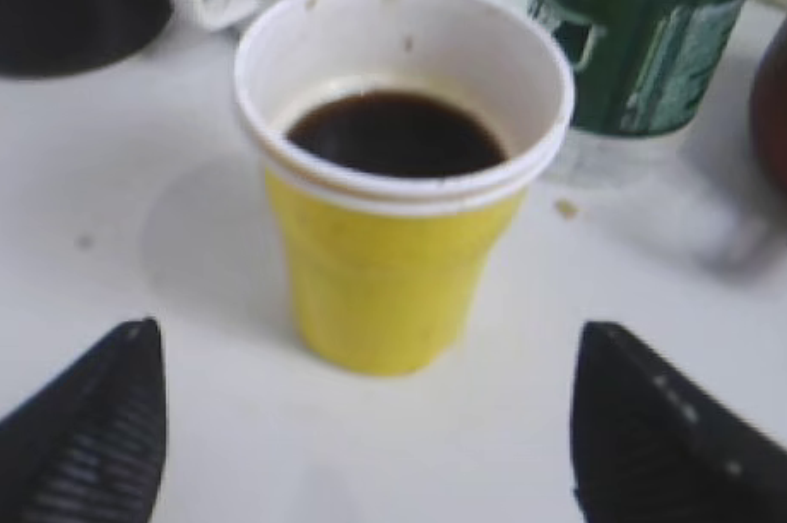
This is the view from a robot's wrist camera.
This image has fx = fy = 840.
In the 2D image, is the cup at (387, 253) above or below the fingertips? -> The cup at (387, 253) appears above the fingertips in the 2D image.
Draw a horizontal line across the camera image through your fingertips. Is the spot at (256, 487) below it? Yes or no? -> Yes.
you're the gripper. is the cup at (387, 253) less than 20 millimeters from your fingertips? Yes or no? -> no
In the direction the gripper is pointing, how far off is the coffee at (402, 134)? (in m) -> Looks like 0.091 meters.
